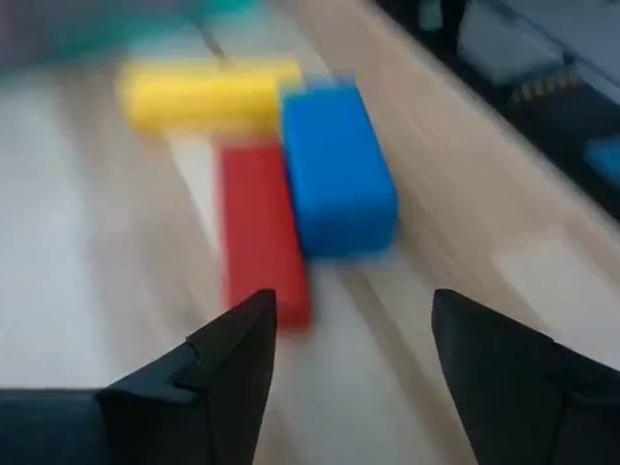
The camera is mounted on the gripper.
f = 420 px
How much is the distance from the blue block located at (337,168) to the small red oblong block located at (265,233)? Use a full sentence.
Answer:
The direct distance between the blue block located at (337,168) and the small red oblong block located at (265,233) works out to 3.2cm.
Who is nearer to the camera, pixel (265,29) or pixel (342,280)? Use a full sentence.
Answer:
Checking pixel (265,29) against pixel (342,280), the one with less depth is pixel (342,280).
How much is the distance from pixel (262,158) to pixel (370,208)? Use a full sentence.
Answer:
Pixel (262,158) and pixel (370,208) are 5.1cm apart.
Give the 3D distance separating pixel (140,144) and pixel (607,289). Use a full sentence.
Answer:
The real-world distance between pixel (140,144) and pixel (607,289) is approximately 19.3cm.
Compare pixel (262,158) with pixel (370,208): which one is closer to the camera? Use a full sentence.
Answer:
From the camera's viewpoint, the closer of pixel (262,158) and pixel (370,208) is pixel (370,208).
